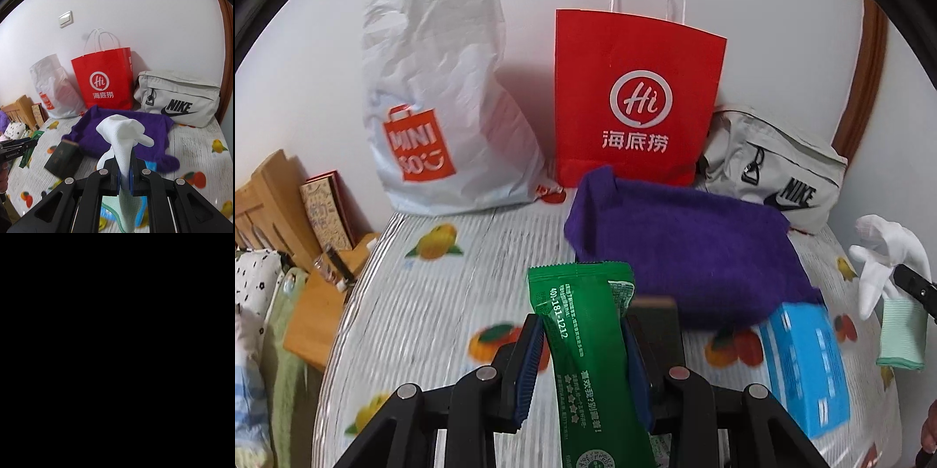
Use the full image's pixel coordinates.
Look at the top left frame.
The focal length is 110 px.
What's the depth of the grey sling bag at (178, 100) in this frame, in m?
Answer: roughly 0.336m
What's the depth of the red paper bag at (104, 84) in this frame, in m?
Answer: roughly 0.432m
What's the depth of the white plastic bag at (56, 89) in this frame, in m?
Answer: roughly 0.425m
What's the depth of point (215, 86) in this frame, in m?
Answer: roughly 0.268m
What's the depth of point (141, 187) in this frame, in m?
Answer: roughly 0.062m
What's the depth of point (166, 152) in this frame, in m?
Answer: roughly 0.297m
